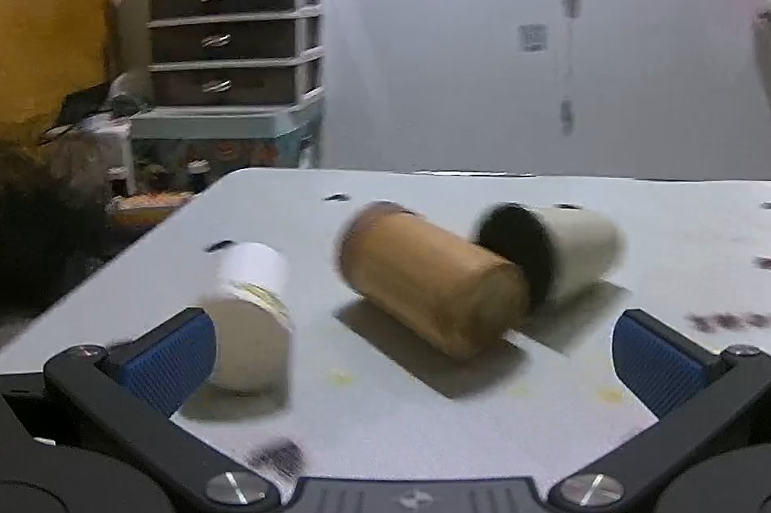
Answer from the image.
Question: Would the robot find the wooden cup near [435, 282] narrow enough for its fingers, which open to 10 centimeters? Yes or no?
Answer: yes

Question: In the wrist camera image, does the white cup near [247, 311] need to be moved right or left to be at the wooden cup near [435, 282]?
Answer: right

